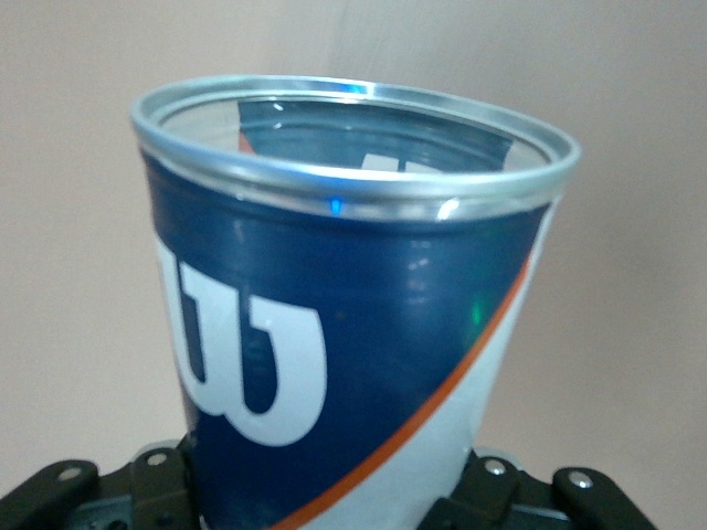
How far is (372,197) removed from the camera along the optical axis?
0.065m

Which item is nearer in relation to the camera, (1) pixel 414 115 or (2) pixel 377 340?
(2) pixel 377 340

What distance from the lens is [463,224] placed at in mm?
71

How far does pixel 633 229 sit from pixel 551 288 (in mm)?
53

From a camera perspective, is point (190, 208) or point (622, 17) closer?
point (190, 208)

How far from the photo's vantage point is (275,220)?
67mm

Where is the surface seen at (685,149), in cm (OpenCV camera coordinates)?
(17.2, -6.3, 22.2)

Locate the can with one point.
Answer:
[344,332]

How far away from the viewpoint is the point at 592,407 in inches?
9.08

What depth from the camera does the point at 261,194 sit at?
0.215 ft

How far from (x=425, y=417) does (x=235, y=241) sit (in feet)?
0.160

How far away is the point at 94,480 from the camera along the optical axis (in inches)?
4.21

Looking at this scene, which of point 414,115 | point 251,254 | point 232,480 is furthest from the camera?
point 414,115

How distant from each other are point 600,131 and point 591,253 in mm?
63

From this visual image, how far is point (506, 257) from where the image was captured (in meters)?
0.081

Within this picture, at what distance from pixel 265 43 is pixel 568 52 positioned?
155 mm

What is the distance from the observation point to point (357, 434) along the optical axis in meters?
0.079

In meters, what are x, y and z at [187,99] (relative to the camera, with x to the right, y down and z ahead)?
(-0.049, -0.049, 0.123)
